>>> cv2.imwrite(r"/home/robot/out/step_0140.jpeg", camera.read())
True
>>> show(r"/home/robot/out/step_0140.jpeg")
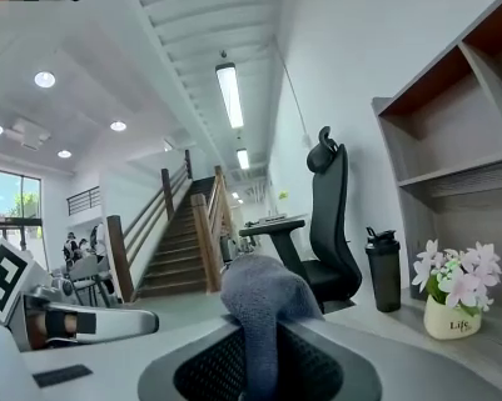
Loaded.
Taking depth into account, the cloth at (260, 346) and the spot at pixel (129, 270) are 3.09 m apart.
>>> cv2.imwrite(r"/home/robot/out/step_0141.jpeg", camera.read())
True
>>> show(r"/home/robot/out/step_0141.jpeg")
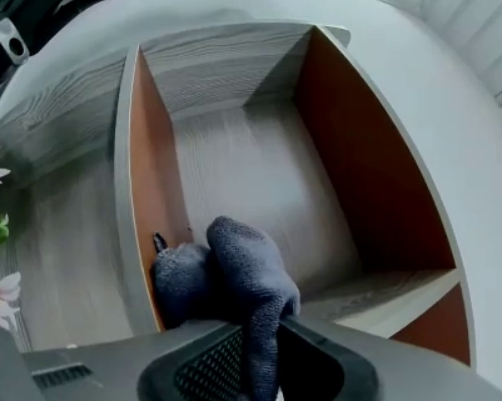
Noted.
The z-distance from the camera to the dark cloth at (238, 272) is 0.10 m.
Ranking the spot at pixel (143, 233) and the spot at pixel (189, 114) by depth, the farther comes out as the spot at pixel (189, 114).
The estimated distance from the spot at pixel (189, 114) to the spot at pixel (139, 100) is 0.14 m.
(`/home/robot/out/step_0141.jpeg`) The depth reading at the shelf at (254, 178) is 0.26 m.
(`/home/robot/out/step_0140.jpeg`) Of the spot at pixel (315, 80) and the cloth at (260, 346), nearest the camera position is the cloth at (260, 346).
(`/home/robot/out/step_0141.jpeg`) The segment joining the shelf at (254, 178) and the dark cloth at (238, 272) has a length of 0.18 m.
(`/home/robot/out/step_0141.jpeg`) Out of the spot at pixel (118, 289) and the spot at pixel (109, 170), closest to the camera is the spot at pixel (118, 289).
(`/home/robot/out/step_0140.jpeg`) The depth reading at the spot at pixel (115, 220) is 2.50 m.
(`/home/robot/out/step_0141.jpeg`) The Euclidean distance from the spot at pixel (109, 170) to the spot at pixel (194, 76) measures 0.18 m.
